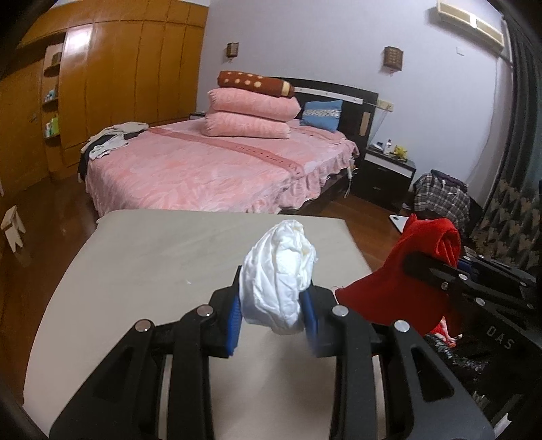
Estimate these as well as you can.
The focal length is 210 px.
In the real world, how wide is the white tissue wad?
Close to 3.4 cm.
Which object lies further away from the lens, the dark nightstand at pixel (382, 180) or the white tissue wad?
The dark nightstand is further away.
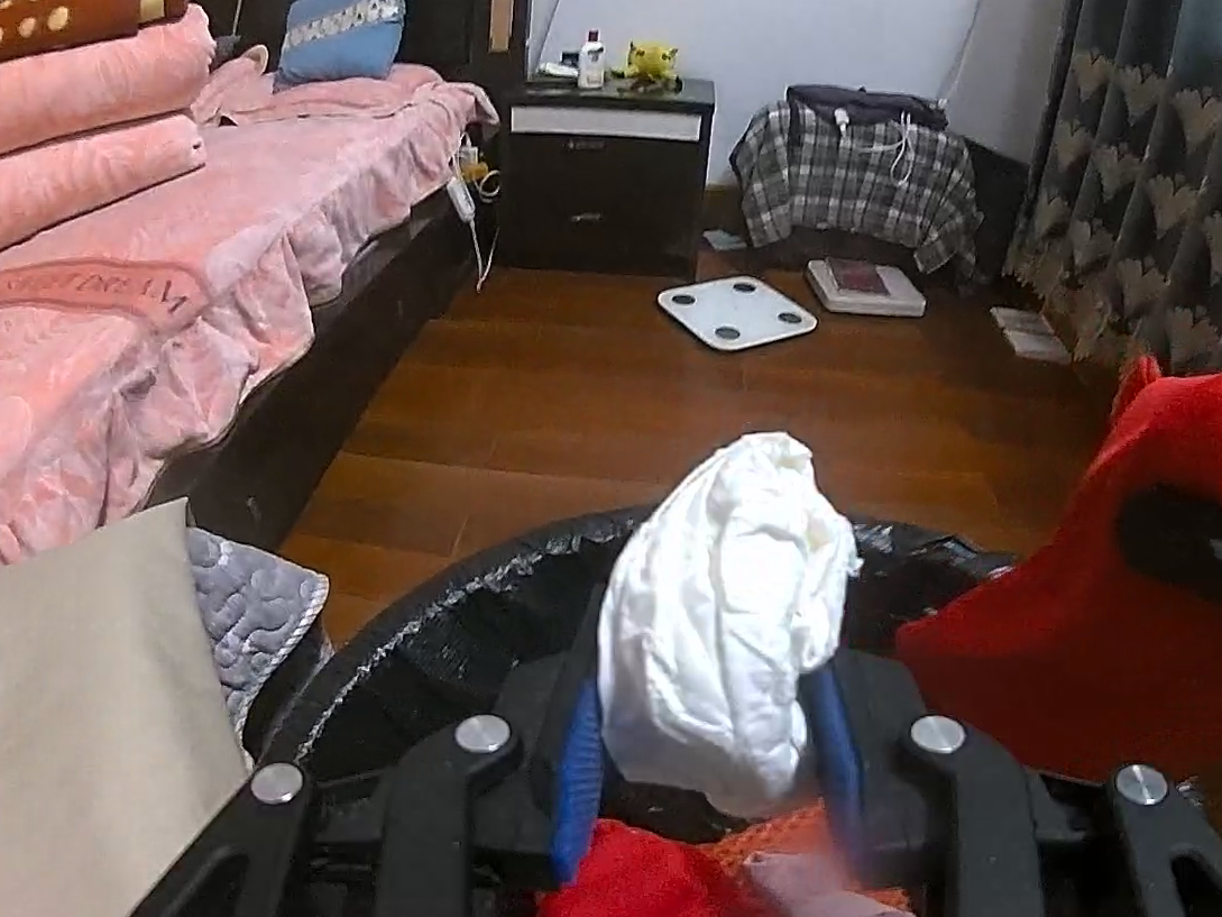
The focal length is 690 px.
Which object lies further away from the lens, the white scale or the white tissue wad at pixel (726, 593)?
The white scale is further away.
